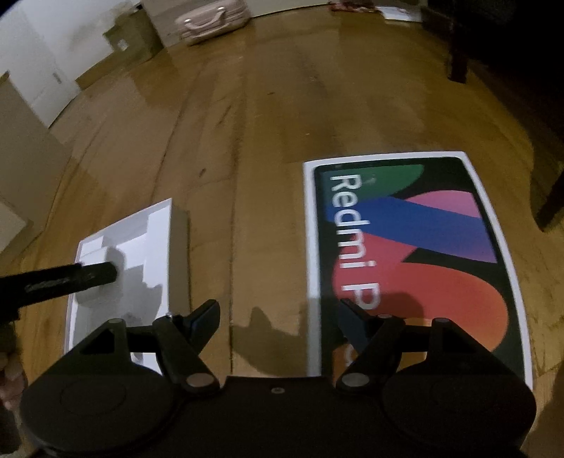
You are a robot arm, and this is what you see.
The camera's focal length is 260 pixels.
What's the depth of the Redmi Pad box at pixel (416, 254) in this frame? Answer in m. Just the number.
0.177
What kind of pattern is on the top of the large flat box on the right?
It has bold, rounded overlapping shapes in green, blue, pink and red on a black background.
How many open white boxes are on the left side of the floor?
Just one.
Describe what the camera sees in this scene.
A colorful flat box and an open white box rest on a shiny brown wooden floor, with black gripper parts in the foreground. Dark furniture legs stand on the right, and a few other items, including a pale pinkish one, lie in the background.
